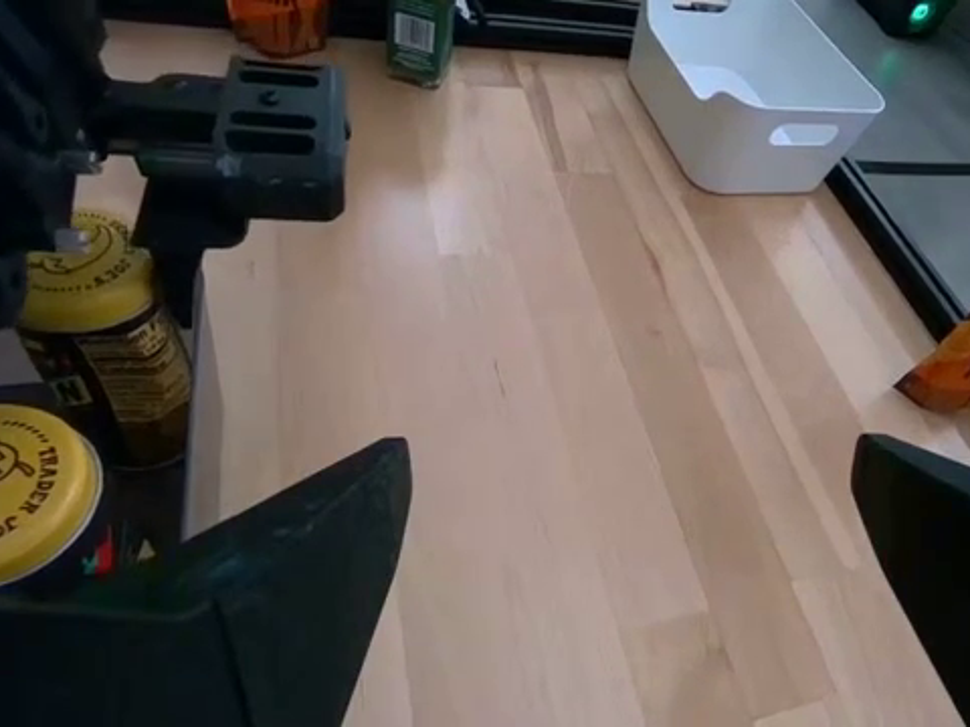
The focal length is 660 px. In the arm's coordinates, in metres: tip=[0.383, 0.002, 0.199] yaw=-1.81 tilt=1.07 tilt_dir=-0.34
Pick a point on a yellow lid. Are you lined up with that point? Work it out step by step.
Yellow lid: pixel (9, 471)
Going straight down, the gripper lands at: (493, 725)
Gap right in the image ≈ -0.143 m
Gap up in the image ≈ 0.030 m
Image right, in the arm's axes = (cos(yaw), sin(yaw)) = (cos(-1.81), sin(-1.81)) = (-0.237, -0.972)
Image up, in the arm's axes = (-sin(yaw), cos(yaw)) = (0.972, -0.237)
Move = gap right · image right + gap up · image up = -0.143 · (-0.237, -0.972) + 0.030 · (0.972, -0.237) = (0.063, 0.132) m
Target = tip + move = (0.383, 0.002) + (0.063, 0.132) = (0.446, 0.134) m
Length of the move = √(0.063² + 0.132²) = 0.146 m
Lined up (within 0.02 m)? 0.146 ≥ 0.02, so no
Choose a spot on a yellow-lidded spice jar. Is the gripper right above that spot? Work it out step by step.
Yellow-lidded spice jar: pixel (100, 330)
Going straight down, the gripper lands at: (493, 725)
Gap right in the image ≈ -0.150 m
Gap up in the image ≈ 0.089 m
Image right, in the arm's axes = (cos(yaw), sin(yaw)) = (cos(-1.81), sin(-1.81)) = (-0.237, -0.972)
Image up, in the arm's axes = (-sin(yaw), cos(yaw)) = (0.972, -0.237)
Move = gap right · image right + gap up · image up = -0.150 · (-0.237, -0.972) + 0.089 · (0.972, -0.237) = (0.122, 0.125) m
Target = tip + move = (0.383, 0.002) + (0.122, 0.125) = (0.505, 0.127) m
Length of the move = √(0.122² + 0.125²) = 0.175 m
Lined up (within 0.02 m)? 0.175 ≥ 0.02, so no
